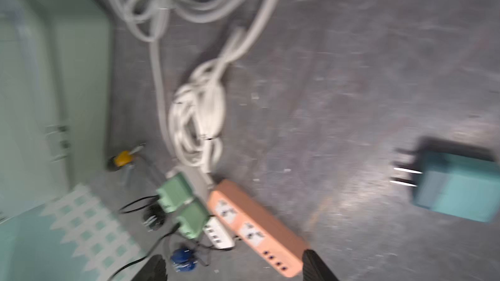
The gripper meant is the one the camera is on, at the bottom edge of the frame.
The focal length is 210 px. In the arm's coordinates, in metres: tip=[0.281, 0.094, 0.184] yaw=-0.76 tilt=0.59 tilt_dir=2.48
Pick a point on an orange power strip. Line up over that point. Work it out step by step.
Orange power strip: at (273, 241)
Where the gripper would land: (327, 130)
Error right in the picture ≈ -0.032 m
Error up in the picture ≈ -0.156 m
Picture right, in the arm's axes = (cos(yaw), sin(yaw)) = (cos(-0.76), sin(-0.76)) = (0.725, -0.689)
Picture up, in the arm's axes = (-sin(yaw), cos(yaw)) = (0.689, 0.725)
Move = error right · picture right + error up · picture up = -0.032 · (0.725, -0.689) + (-0.156) · (0.689, 0.725) = (-0.131, -0.091) m
Target = tip + move = (0.281, 0.094) + (-0.131, -0.091) = (0.150, 0.003) m
Length of the move = √((-0.131)² + (-0.091)²) = 0.160 m
Lined up before the move (within 0.02 m)? 0.160 ≥ 0.02, so no
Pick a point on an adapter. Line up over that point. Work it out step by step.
Adapter: at (460, 185)
Where the gripper would land: (327, 130)
Error right in the picture ≈ 0.104 m
Error up in the picture ≈ -0.008 m
Picture right, in the arm's axes = (cos(yaw), sin(yaw)) = (cos(-0.76), sin(-0.76)) = (0.725, -0.689)
Picture up, in the arm's axes = (-sin(yaw), cos(yaw)) = (0.689, 0.725)
Move = error right · picture right + error up · picture up = 0.104 · (0.725, -0.689) + (-0.008) · (0.689, 0.725) = (0.070, -0.077) m
Target = tip + move = (0.281, 0.094) + (0.070, -0.077) = (0.351, 0.017) m
Length of the move = √(0.070² + (-0.077)²) = 0.104 m
Lined up before the move (within 0.02 m)? 0.104 ≥ 0.02, so no
